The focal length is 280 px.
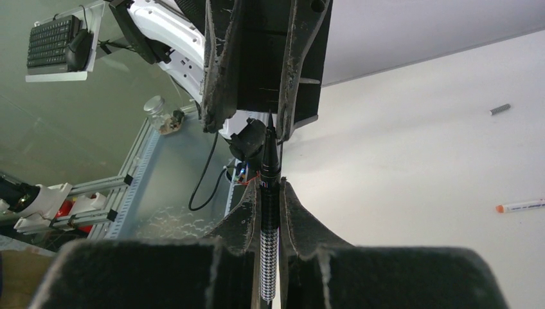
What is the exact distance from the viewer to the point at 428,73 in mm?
676

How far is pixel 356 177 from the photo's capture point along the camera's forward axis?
58.2 cm

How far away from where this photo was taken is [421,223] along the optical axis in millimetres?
479

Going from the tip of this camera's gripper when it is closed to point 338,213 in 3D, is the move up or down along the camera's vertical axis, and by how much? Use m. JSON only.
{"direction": "down", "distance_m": 0.099}

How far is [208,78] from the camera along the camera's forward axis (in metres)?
0.12

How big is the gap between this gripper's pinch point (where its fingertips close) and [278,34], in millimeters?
93

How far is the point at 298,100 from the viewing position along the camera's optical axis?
0.18m

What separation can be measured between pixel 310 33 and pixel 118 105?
160.6 centimetres

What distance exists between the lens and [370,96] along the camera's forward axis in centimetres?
70.6

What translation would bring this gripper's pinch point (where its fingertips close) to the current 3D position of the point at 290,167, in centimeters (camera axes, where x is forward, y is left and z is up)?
(51.7, -3.8, -1.3)

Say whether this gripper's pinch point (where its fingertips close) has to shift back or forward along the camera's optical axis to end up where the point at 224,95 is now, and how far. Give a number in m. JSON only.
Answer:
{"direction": "back", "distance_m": 0.029}

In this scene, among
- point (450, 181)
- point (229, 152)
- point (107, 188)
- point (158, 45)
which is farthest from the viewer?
point (107, 188)

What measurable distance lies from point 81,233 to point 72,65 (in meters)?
0.50

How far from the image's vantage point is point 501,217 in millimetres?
438

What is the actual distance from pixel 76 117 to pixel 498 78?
183.5 cm

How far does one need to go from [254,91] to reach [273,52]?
0.03 meters

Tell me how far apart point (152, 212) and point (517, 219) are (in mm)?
782

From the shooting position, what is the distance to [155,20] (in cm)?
37.2

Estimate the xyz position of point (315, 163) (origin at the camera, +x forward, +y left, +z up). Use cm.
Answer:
(64.2, -9.5, -2.1)

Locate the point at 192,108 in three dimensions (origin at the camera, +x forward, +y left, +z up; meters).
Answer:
(0.983, 0.292, 0.164)

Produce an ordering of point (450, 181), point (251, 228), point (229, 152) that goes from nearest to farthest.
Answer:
point (251, 228), point (450, 181), point (229, 152)

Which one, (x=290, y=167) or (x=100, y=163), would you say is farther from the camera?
(x=100, y=163)

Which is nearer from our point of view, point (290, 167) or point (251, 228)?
point (251, 228)

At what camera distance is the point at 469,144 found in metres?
0.53

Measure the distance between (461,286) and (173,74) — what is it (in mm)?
524

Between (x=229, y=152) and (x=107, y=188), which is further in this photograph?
(x=107, y=188)

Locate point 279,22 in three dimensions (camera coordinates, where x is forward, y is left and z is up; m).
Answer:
(0.167, -0.003, 0.080)
